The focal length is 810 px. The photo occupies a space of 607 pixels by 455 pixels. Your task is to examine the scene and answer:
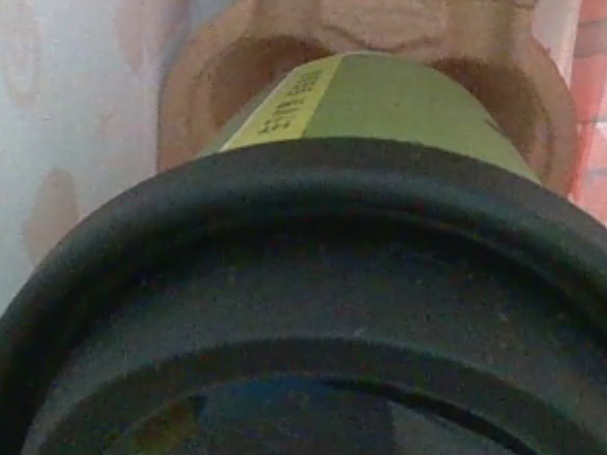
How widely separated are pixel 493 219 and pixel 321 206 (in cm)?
1.6

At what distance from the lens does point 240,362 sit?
0.065 m

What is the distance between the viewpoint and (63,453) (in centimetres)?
7.1

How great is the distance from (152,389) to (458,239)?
31 millimetres

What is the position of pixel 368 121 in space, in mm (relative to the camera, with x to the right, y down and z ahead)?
(9, -14, 108)

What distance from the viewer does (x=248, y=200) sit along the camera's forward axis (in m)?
0.073

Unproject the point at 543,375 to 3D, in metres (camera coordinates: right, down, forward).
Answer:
(0.020, 0.012, 0.067)

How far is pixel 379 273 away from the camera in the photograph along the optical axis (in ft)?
0.232

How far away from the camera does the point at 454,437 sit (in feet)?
0.228

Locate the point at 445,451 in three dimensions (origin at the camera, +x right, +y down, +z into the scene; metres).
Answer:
(0.013, 0.020, 0.070)

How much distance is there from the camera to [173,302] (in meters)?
0.072

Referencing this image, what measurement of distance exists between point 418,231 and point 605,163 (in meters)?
0.133

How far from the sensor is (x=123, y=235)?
76mm

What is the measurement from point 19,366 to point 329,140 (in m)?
0.039

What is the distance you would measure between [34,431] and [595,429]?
5.0 centimetres

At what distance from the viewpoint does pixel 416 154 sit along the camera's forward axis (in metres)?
0.077

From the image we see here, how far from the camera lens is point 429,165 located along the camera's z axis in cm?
7.5
